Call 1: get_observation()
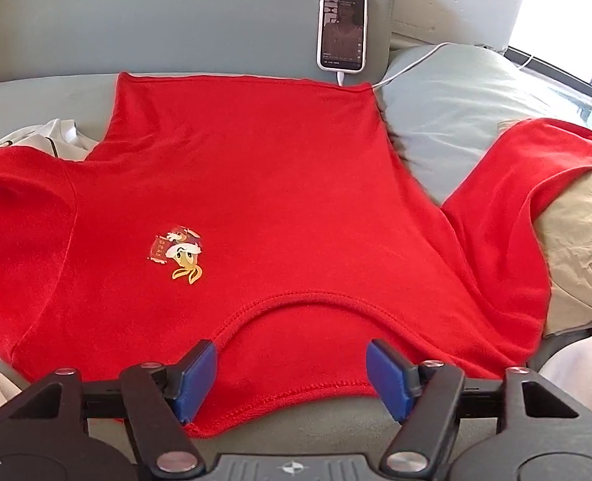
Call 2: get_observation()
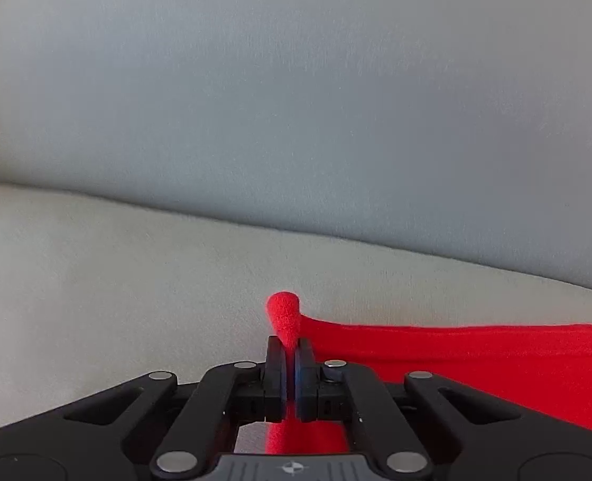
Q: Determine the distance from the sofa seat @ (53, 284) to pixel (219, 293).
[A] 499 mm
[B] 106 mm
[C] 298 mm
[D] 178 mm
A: [B]
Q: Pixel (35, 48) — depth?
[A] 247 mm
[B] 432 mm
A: [A]
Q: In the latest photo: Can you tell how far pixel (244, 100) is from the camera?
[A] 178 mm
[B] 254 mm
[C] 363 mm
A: [B]
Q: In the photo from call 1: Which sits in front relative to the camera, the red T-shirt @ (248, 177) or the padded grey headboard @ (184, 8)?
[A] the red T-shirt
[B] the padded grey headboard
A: [A]
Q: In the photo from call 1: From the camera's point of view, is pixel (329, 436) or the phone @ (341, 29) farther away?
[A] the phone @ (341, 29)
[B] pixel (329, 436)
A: [A]
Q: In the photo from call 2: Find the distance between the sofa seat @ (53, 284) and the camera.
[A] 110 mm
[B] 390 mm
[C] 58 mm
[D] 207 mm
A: [D]
